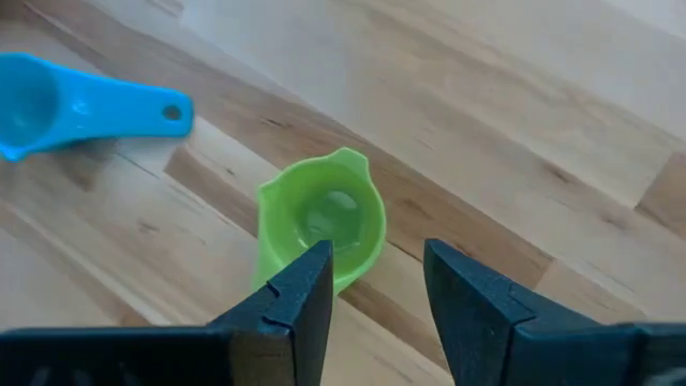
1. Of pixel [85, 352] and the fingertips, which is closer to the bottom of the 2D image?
Pixel [85, 352] is nearer the bottom of the 2D image than the fingertips.
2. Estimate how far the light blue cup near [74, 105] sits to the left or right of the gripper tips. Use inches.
Looks like 7.0 inches to the left.
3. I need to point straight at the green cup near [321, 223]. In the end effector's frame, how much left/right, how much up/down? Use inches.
Move the gripper 1.1 inches to the left and 1.4 inches down.
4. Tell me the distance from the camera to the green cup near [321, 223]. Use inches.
Roughly 8.3 inches.
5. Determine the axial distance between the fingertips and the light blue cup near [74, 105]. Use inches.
About 4.7 inches along the axis.
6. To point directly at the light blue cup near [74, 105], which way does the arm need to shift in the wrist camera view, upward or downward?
Should be up.
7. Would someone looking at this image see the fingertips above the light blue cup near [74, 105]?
No.
